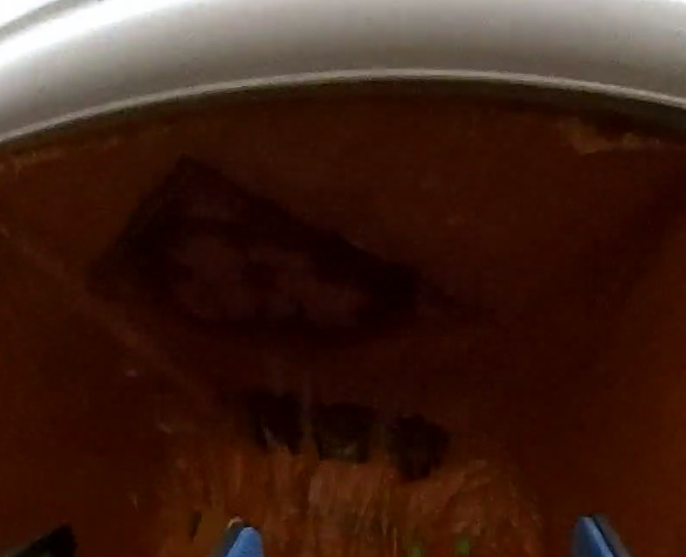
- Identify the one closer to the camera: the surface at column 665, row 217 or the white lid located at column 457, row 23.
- the white lid located at column 457, row 23
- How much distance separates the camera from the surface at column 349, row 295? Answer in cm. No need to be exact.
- 25 centimetres
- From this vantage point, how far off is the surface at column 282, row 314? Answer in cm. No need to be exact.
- 28 centimetres
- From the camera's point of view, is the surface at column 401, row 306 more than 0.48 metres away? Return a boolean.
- false
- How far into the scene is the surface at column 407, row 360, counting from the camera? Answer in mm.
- 297 millimetres
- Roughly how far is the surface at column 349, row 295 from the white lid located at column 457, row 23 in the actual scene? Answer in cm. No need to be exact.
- 15 centimetres
